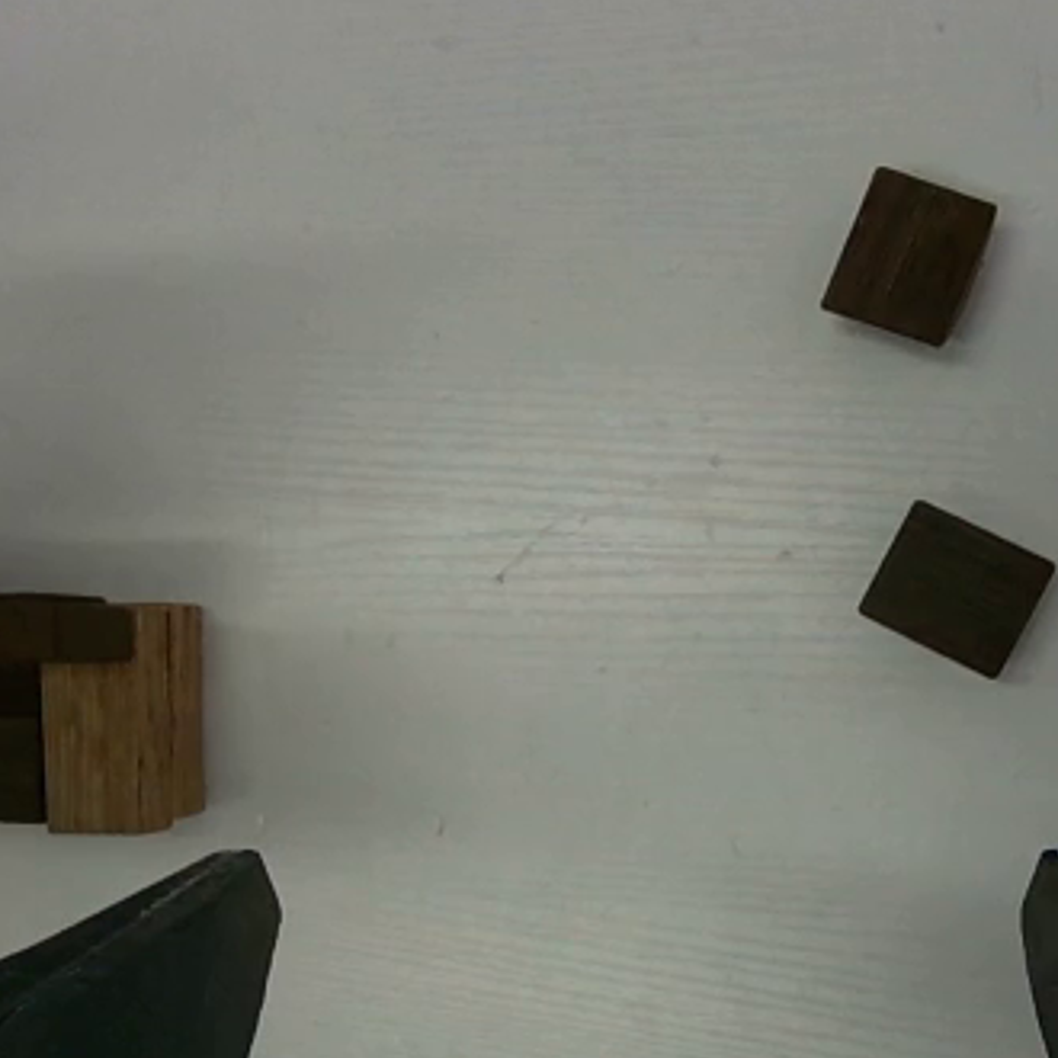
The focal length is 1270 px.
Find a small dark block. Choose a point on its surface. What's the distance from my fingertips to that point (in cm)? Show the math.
Where the fingertips would meet: pixel (639, 880), depth ≈ 14.9 cm
Small dark block: pixel (953, 588), depth ≈ 28.7 cm
Ahead = object depth − fingertip depth = 28.7 − 14.9 = 13.8 cm
Right of the fingertips ≈ 7.1 cm
Down from the fingertips ≈ -4.7 cm
Total distance = √(ahead² + right² + down²) = √(13.8² + 7.1² + (-4.7)²) = 16.2 cm
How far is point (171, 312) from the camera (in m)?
0.35
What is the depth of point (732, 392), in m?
0.32
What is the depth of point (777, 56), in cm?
30.9
